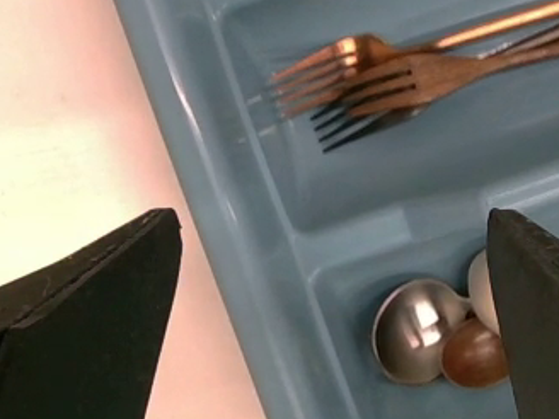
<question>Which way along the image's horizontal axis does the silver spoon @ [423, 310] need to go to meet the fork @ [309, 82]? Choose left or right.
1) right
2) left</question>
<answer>2</answer>
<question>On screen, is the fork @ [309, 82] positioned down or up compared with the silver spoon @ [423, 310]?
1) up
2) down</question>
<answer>1</answer>
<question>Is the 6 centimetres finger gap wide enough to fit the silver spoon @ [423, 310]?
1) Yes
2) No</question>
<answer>1</answer>
